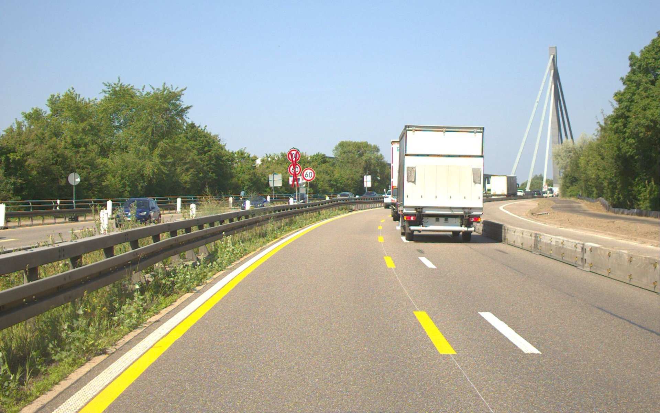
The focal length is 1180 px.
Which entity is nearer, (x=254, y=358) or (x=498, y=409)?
(x=498, y=409)

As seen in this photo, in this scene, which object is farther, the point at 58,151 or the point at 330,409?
the point at 58,151

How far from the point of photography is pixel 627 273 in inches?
785

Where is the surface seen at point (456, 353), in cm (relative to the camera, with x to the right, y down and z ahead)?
(120, 140, 1097)

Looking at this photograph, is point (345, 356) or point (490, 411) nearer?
point (490, 411)

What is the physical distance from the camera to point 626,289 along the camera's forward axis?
18326mm

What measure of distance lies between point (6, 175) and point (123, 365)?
2698 inches

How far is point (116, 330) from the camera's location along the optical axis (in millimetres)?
11738

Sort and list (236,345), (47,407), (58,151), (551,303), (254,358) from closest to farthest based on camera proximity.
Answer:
(47,407) → (254,358) → (236,345) → (551,303) → (58,151)

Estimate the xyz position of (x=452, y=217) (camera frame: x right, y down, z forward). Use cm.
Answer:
(356, 44, 3361)

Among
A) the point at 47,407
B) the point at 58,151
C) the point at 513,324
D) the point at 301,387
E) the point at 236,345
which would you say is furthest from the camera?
the point at 58,151

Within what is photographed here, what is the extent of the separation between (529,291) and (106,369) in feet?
30.8

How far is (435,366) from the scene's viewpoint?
33.0 ft

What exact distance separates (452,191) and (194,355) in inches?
908

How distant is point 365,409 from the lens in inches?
320

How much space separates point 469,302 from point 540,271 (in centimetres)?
634

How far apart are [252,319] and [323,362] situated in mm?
3361

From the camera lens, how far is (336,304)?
15.5m

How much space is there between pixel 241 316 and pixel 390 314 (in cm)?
183

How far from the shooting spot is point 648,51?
5791 centimetres

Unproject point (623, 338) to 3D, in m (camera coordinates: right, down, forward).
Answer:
(3.06, 1.40, 12.19)

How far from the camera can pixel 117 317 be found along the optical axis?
12944 mm

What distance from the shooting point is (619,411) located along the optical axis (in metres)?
8.25
